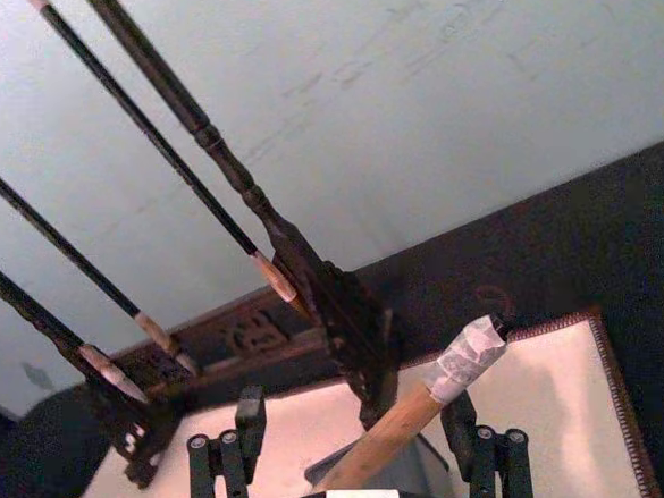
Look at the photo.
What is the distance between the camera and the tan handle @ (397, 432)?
roughly 0.174 m
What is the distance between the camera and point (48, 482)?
roughly 0.527 m
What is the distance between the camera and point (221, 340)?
roughly 0.361 m
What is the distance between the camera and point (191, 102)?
roughly 0.229 m
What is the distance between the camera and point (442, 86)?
roughly 0.355 m
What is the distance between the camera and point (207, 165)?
roughly 0.445 m
